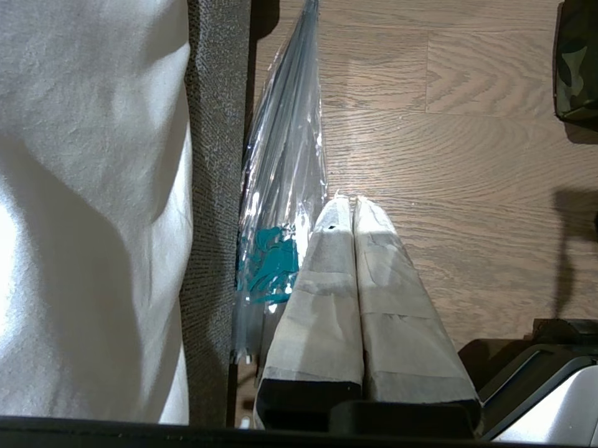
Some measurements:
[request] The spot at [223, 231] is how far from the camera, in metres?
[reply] 0.415 m
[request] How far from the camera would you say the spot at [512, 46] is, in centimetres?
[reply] 61.9 cm
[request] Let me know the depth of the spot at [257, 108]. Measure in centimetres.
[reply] 63.2 cm
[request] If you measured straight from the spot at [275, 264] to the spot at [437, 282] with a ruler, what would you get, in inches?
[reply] 10.3 in
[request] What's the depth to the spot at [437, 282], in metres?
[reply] 0.604 m
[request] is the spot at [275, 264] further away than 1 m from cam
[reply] no
